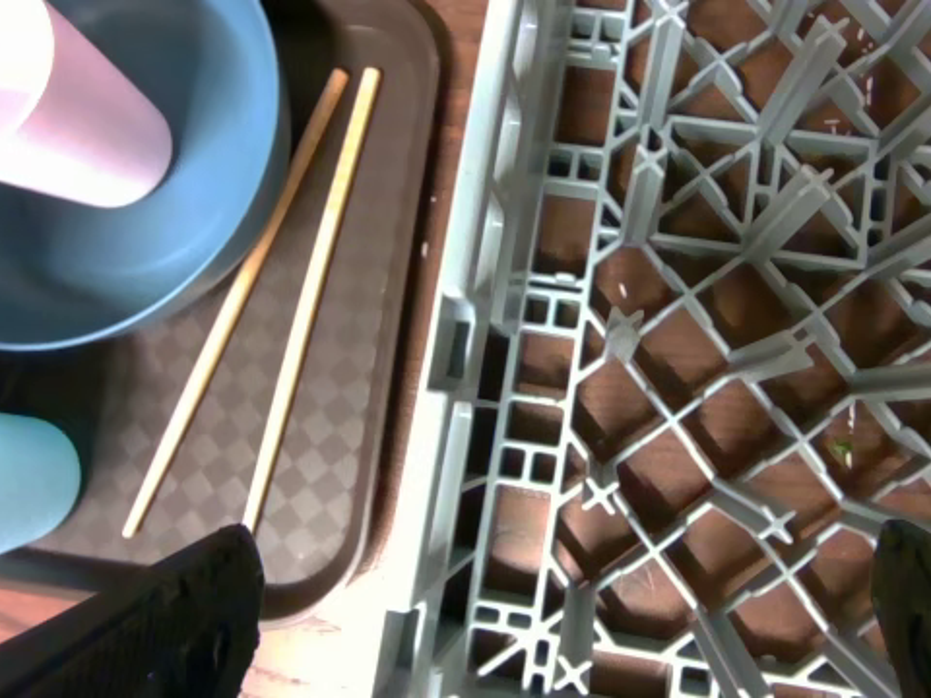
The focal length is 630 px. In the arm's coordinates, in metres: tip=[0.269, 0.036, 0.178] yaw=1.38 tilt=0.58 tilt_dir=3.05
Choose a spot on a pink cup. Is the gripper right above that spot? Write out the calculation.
Pink cup: pixel (51, 128)
Going straight down, the gripper lands at: (580, 488)
Gap right in the image ≈ -0.196 m
Gap up in the image ≈ 0.133 m
Image right, in the arm's axes = (cos(yaw), sin(yaw)) = (cos(1.38), sin(1.38)) = (0.190, 0.982)
Image up, in the arm's axes = (-sin(yaw), cos(yaw)) = (-0.982, 0.190)
Move = gap right × image right + gap up × image up = -0.196 × (0.190, 0.982) + 0.133 × (-0.982, 0.190) = (-0.168, -0.167) m
New position = tip + move = (0.269, 0.036) + (-0.168, -0.167) = (0.101, -0.131) m
Length of the move = √((-0.168)² + (-0.167)²) = 0.237 m
Lined up (within 0.02 m)? 0.237 ≥ 0.02, so no
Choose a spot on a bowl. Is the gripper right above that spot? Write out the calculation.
Bowl: pixel (61, 270)
Going straight down, the gripper lands at: (580, 488)
Gap right in the image ≈ -0.253 m
Gap up in the image ≈ 0.099 m
Image right, in the arm's axes = (cos(yaw), sin(yaw)) = (cos(1.38), sin(1.38)) = (0.190, 0.982)
Image up, in the arm's axes = (-sin(yaw), cos(yaw)) = (-0.982, 0.190)
Move = gap right × image right + gap up × image up = -0.253 × (0.190, 0.982) + 0.099 × (-0.982, 0.190) = (-0.145, -0.230) m
New position = tip + move = (0.269, 0.036) + (-0.145, -0.230) = (0.124, -0.194) m
Length of the move = √((-0.145)² + (-0.230)²) = 0.272 m
Lined up (within 0.02 m)? 0.272 ≥ 0.02, so no
